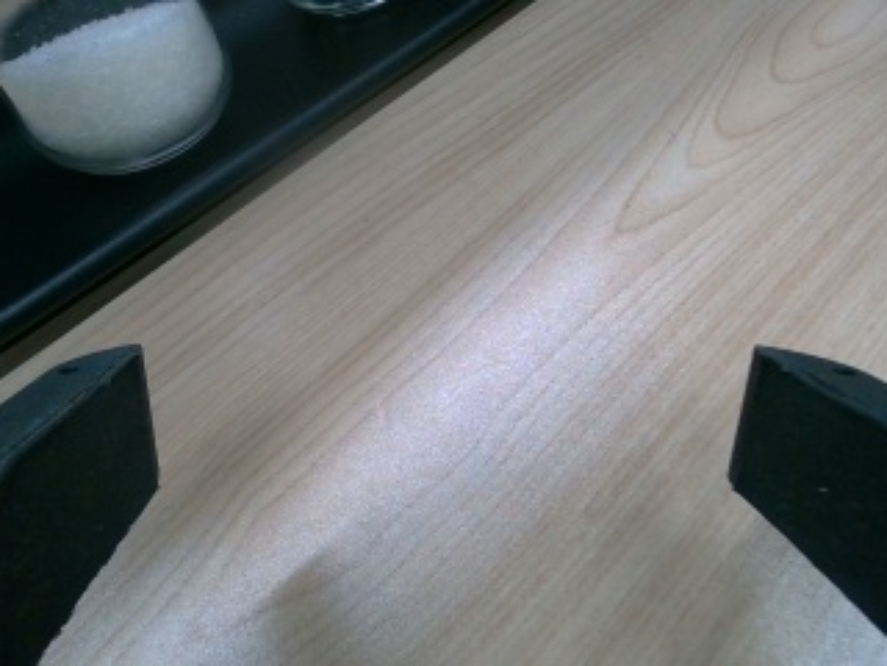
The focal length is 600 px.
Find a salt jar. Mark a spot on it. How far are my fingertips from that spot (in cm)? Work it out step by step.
Where the fingertips would meet: at (434, 368), depth ≈ 11.2 cm
Salt jar: at (109, 67), depth ≈ 15.5 cm
Forward = object depth − fingertip depth = 15.5 − 11.2 = 4.3 cm
Right of the fingertips ≈ -8.0 cm
Down from the fingertips ≈ -7.5 cm
Total distance = √(forward² + right² + down²) = √(4.3² + (-8.0)² + (-7.5)²) = 11.8 cm
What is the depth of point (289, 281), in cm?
15.8
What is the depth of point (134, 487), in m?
0.081
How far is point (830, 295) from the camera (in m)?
0.125
